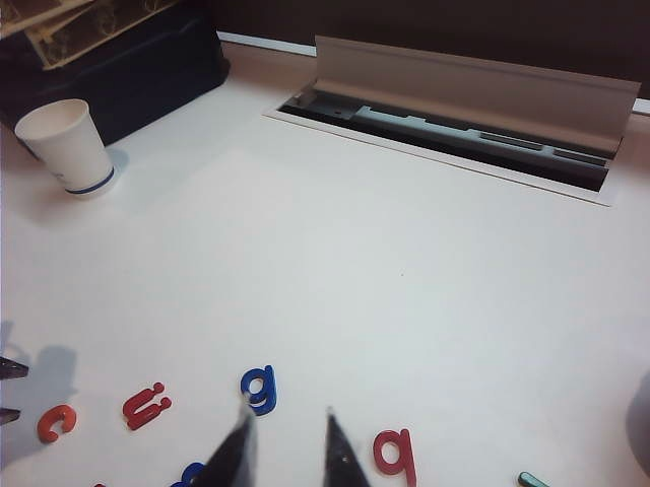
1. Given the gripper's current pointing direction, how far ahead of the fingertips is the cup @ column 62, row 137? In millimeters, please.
I'd say 360 millimeters.
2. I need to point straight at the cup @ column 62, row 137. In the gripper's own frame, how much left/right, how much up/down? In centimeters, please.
Move 25.3 centimeters left and 6.4 centimeters down.
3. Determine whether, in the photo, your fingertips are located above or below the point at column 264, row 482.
The fingertips appear above the point at column 264, row 482 in the photo.
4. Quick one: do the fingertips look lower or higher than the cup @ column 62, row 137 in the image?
The fingertips are lower in the image.
